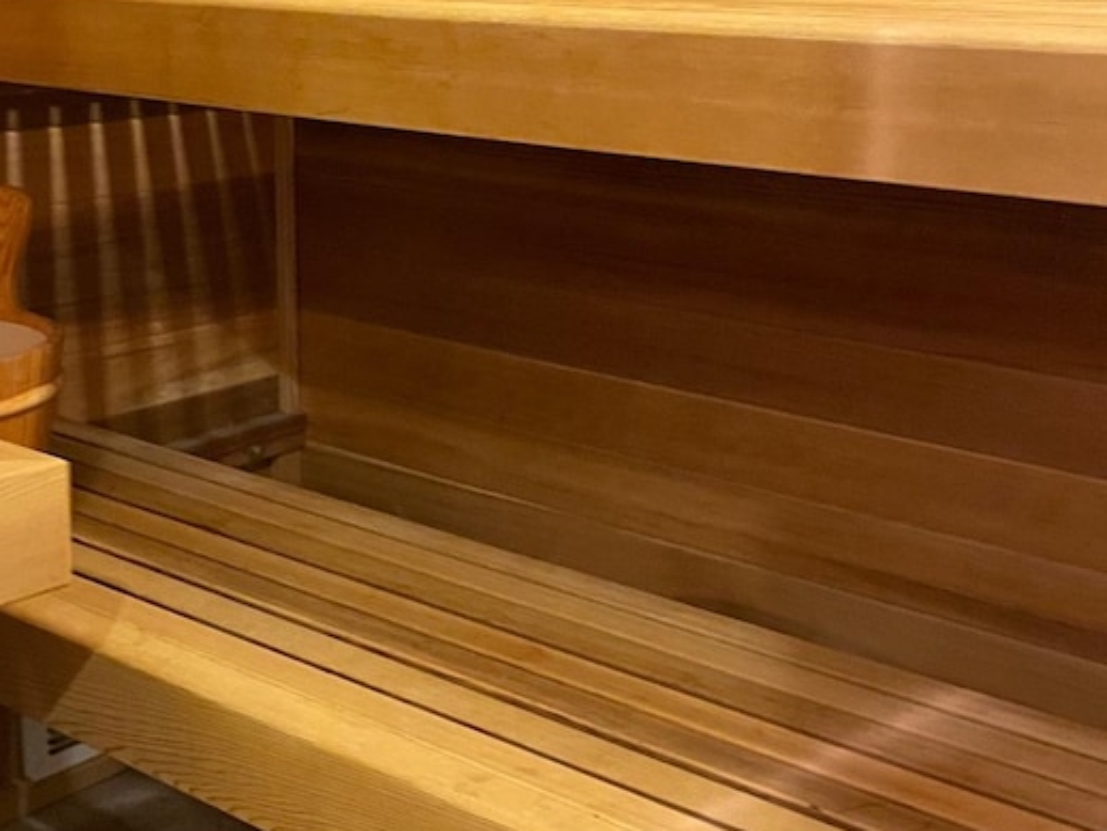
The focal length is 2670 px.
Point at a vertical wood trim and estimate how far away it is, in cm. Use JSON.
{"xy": [287, 268], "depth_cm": 353.6}
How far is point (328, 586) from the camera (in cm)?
282.7
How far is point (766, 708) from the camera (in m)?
2.590
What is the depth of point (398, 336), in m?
3.430
